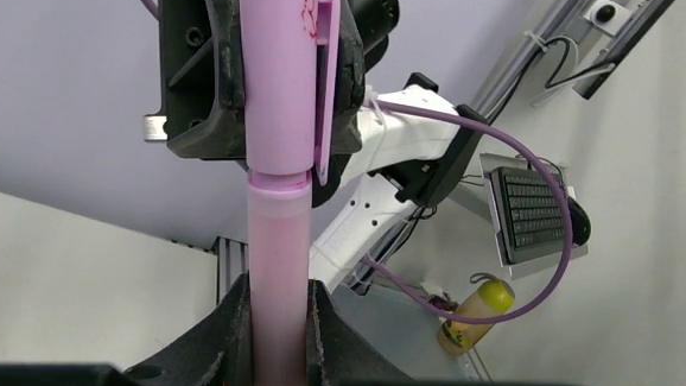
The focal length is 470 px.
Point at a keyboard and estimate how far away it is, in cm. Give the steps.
Location: (528, 210)
Endpoints: (519, 168), (537, 257)
Size in the image = √((537 − 519)² + (257 − 168)²) = 91 px
True size ≈ 14.5 cm
Distance from the camera = focal length × true size ÷ size in the image = 470 × 14.5 ÷ 91 = 74.9 cm
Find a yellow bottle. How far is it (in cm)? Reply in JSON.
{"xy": [491, 299], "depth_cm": 86.8}
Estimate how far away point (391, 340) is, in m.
0.881
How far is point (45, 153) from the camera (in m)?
0.717
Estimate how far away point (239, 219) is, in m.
0.850
